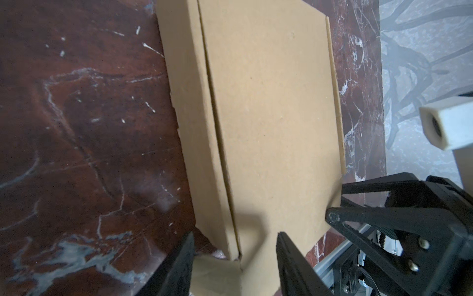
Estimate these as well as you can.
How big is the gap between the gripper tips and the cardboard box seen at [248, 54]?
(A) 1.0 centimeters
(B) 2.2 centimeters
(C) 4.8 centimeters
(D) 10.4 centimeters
(D) 10.4 centimeters
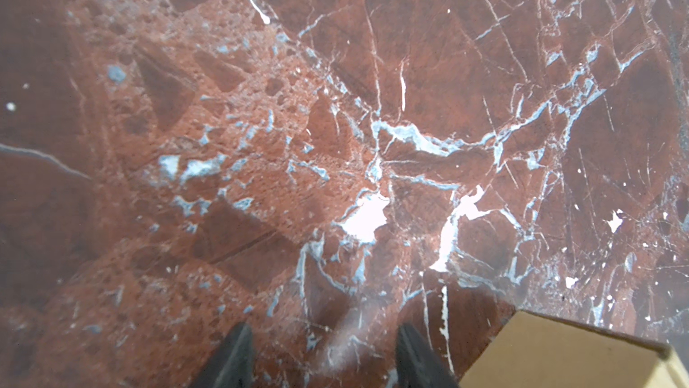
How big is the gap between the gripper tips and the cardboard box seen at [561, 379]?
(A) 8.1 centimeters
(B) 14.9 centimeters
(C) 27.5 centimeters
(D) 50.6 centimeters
(A) 8.1 centimeters
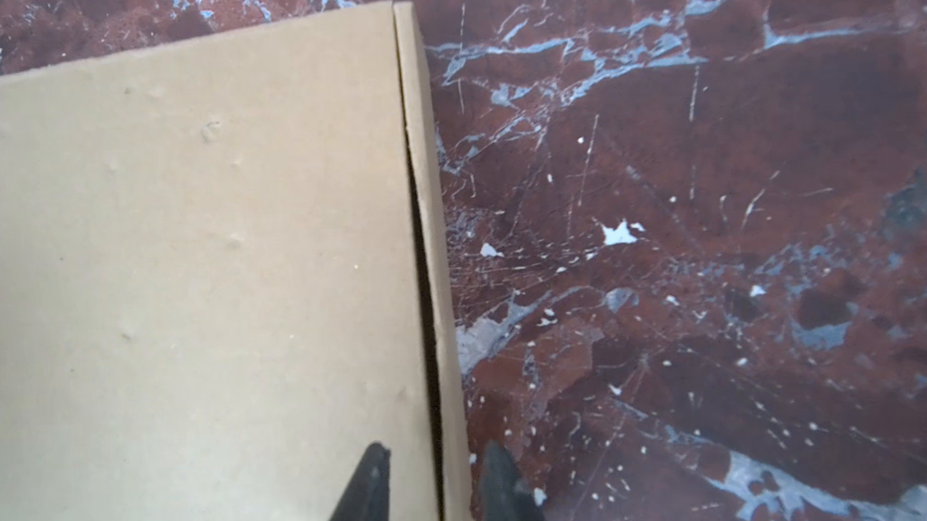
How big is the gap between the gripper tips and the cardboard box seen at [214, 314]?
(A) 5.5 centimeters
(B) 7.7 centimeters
(B) 7.7 centimeters
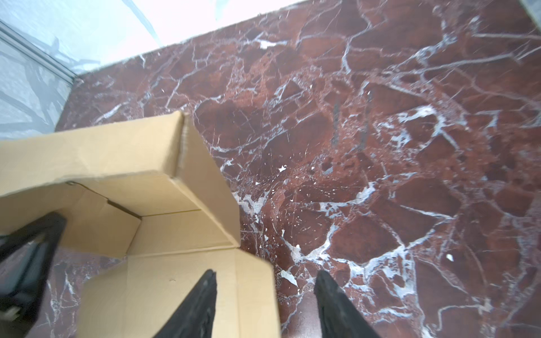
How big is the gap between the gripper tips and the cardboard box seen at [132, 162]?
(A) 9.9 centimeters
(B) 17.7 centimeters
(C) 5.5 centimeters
(A) 9.9 centimeters
